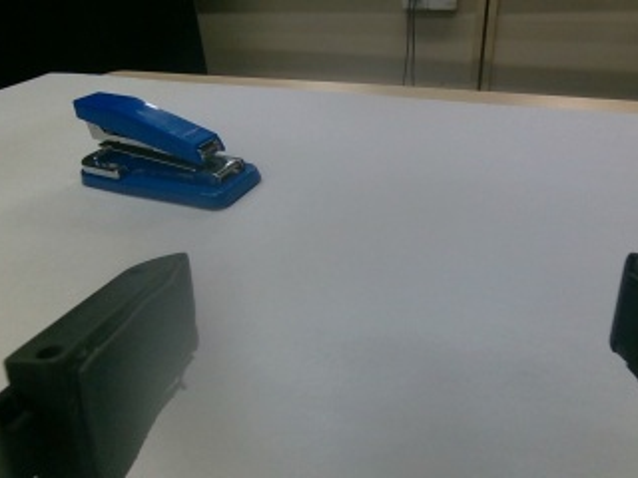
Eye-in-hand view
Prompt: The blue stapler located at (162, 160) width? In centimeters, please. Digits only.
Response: 5.6

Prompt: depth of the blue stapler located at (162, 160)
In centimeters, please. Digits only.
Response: 28.8

